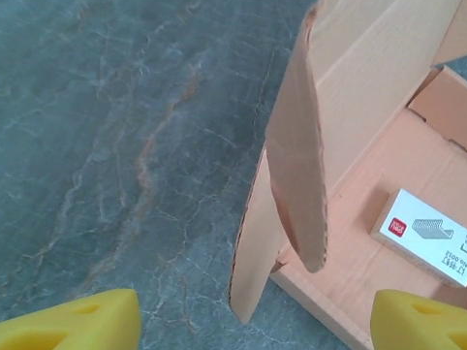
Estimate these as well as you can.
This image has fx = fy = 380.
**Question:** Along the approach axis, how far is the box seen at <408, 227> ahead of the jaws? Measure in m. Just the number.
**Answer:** 0.107

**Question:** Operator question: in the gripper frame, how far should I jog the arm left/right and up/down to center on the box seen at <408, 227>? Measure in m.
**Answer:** 0.085 to the right / 0.051 down

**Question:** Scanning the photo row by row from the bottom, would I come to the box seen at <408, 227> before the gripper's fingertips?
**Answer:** no

